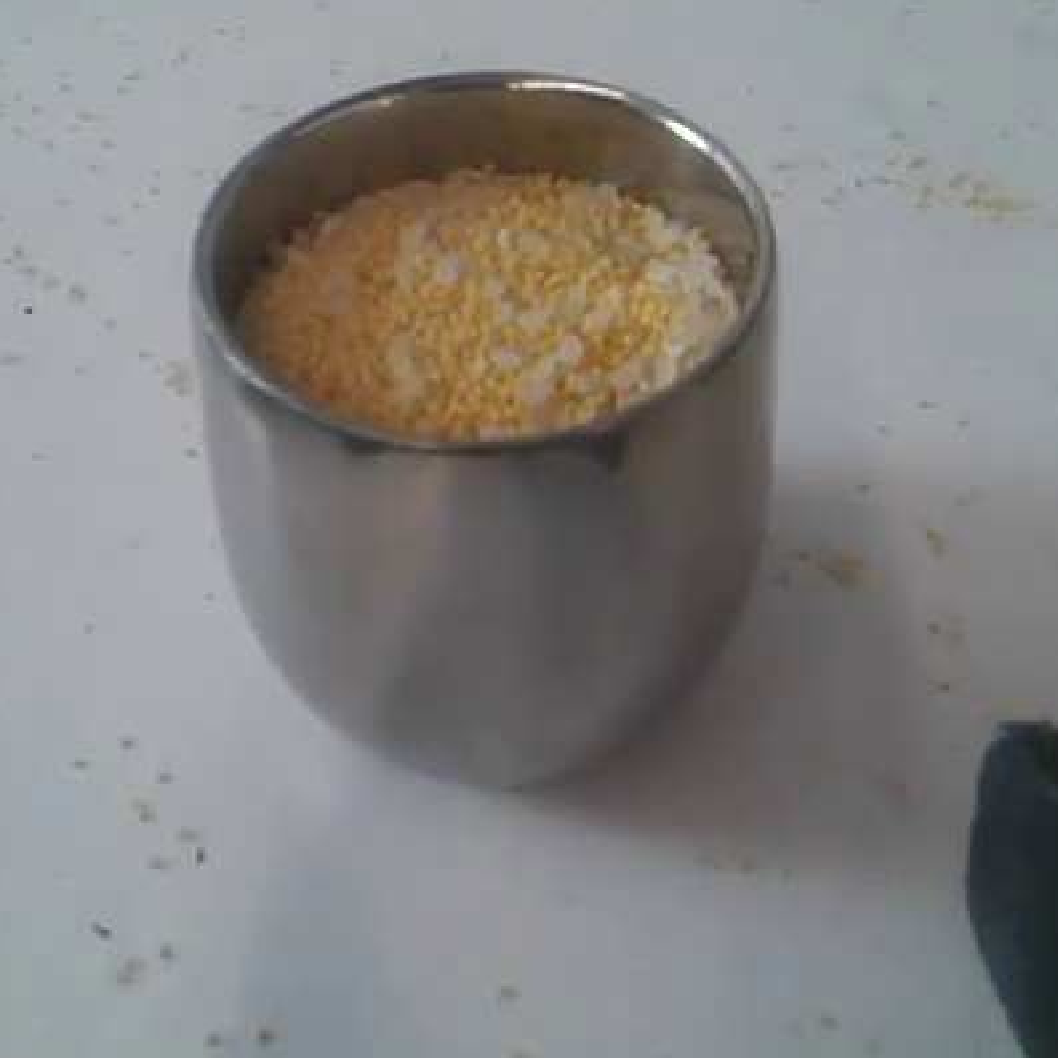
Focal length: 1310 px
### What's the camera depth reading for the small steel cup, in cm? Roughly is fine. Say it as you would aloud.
fourteen centimetres

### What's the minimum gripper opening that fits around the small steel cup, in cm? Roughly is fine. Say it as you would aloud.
seven centimetres

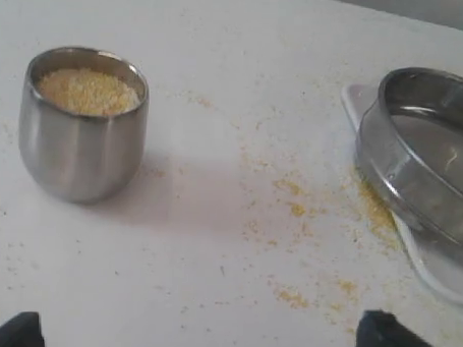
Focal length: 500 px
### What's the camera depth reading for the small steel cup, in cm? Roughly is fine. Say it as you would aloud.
twenty-seven centimetres

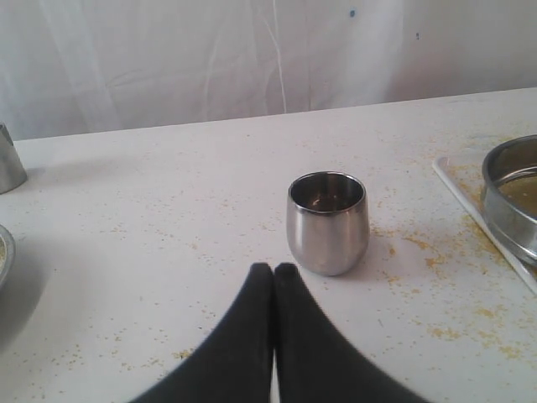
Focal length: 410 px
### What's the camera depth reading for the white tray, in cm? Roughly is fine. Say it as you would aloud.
fifty-one centimetres

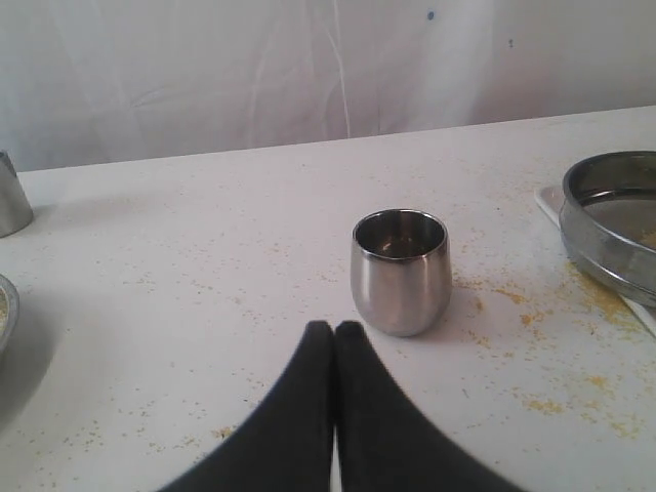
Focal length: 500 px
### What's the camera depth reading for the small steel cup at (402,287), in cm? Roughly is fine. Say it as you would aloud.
thirty-four centimetres

